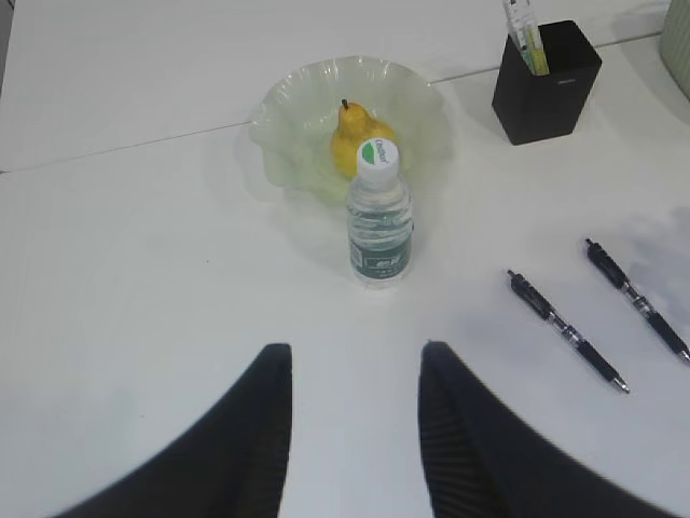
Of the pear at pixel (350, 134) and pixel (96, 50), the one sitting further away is pixel (96, 50).
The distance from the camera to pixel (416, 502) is 42.7 cm.
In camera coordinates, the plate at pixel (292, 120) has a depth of 62.9 cm.
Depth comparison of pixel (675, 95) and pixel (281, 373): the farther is pixel (675, 95).
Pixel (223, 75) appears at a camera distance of 71.5 cm.
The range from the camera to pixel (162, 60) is 73.9 cm.
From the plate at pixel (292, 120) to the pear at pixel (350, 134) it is 10.8 cm.
